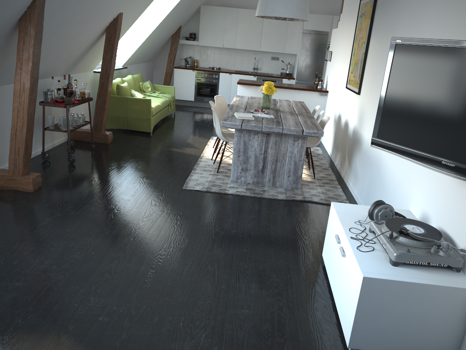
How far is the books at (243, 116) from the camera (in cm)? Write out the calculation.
Opposite edges: (234, 115), (253, 116)
True size ≈ 22.2 cm
Size in pixels = √((253 − 234)² + (116 − 115)²) = 19 px
Focal length ≈ 400 px
Distance from the camera = focal length × true size / size in pixels = 400 × 22.2 / 19 = 467.4 cm
